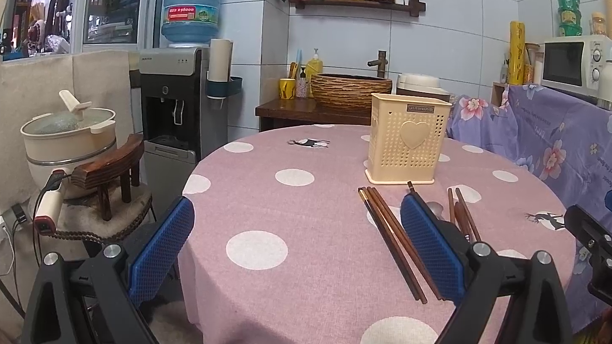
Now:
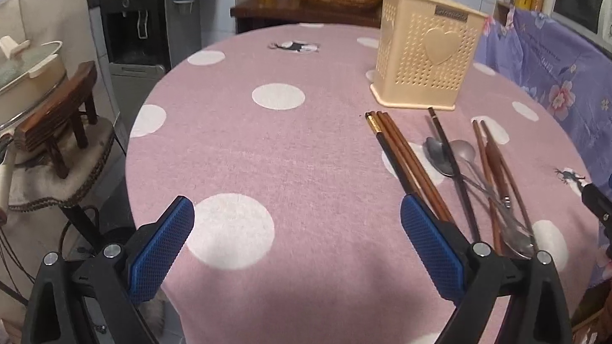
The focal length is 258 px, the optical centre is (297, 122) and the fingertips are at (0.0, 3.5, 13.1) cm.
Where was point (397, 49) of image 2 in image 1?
[380, 140]
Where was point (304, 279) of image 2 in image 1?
[305, 278]
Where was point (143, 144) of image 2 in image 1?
[193, 199]
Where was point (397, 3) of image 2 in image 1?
[378, 105]
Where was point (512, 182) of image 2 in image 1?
[474, 227]
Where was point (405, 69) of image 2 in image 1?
[388, 154]
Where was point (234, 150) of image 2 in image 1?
[261, 208]
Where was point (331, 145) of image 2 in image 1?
[330, 208]
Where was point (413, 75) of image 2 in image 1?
[394, 159]
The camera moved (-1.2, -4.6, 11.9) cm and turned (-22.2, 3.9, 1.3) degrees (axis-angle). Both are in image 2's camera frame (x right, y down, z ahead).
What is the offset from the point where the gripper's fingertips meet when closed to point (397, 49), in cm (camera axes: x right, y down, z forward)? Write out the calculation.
Same point in image 1: (380, 140)
Lens distortion: too large to triangulate
Estimated depth: about 29.4 cm
Right of the camera: about 12.4 cm
Down from the camera: about -9.0 cm
From the fingertips = (right, down, depth) - fingertips = (12.4, -9.0, 29.4) - (0.0, 3.5, 13.1) = (12.4, -12.5, 16.3) cm
Between the fingers? no
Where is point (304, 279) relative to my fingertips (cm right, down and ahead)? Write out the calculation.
Same point in image 1: (305, 278)
Lens distortion: significant, but it mostly cancels in the depth
Corrected for the turn = (305, 278) rotated by (22.2, -3.9, -1.3) degrees = (289, 163)
Parallax in y = 163 - 279 = -116 px
Pixels from centre = 163 - 122 = 41 px
Depth = (focal length * move down - pixels from centre * move ahead) / parallax = (258 * (-4.6) - 41 * 11.9) / (-116) = (-1186.8 - 487.9) / (-116) = -1674.7 / (-116) = 14.4 cm
Right of the camera: about 0.5 cm
Down from the camera: about 10.1 cm
From the fingertips = (right, down, depth) - fingertips = (0.5, 10.1, 14.4) - (0.0, 3.5, 13.1) = (0.5, 6.6, 1.3) cm
Between the fingers? no
